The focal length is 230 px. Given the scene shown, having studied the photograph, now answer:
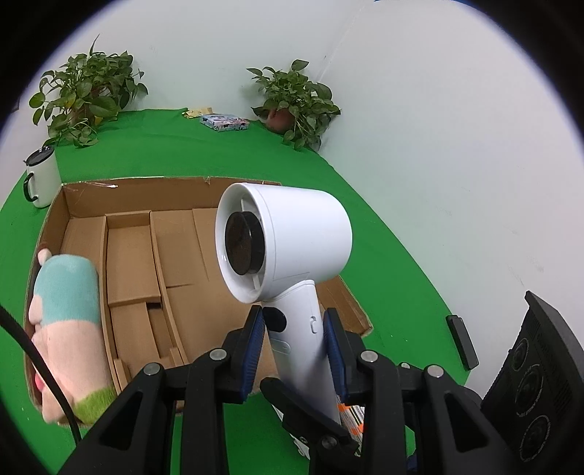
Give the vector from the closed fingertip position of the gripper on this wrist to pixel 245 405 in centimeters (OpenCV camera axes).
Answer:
(-6.1, 15.4, 10.0)

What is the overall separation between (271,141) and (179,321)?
84.1 centimetres

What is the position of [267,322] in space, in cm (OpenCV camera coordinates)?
(-1.3, 3.3, 10.6)

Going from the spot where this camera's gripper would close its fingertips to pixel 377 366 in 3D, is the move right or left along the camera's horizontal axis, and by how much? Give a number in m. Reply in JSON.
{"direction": "right", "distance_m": 0.029}

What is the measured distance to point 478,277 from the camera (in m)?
0.51

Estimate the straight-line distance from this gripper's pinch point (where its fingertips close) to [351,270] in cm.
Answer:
39.1

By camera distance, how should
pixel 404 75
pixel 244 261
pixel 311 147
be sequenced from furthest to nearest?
1. pixel 311 147
2. pixel 404 75
3. pixel 244 261

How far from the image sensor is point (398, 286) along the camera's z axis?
1.765 feet

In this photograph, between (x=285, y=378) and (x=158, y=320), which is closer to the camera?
(x=285, y=378)

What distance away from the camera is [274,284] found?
0.306 feet

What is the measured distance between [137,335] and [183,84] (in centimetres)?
108.2

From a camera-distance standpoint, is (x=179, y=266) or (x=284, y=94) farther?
(x=284, y=94)

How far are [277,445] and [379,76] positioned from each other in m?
1.15

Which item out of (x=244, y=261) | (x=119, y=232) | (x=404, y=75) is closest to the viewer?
(x=244, y=261)

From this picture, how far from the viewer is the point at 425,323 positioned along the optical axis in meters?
0.48

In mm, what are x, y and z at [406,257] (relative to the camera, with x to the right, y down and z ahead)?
(362, 10, 670)

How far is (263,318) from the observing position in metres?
0.11

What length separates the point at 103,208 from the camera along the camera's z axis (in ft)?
0.96

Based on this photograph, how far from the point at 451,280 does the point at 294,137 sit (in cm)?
85.1

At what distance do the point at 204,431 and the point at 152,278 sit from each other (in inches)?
9.73

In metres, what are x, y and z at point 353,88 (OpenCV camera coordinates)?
(0.266, -0.750, 0.793)

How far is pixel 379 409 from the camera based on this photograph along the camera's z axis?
1.91 inches

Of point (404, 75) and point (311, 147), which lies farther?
point (311, 147)

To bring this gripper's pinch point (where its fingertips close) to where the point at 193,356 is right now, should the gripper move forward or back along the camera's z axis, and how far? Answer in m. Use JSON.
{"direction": "forward", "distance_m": 0.110}

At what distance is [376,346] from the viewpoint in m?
0.38

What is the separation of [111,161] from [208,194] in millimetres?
349

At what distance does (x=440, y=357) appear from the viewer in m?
0.42
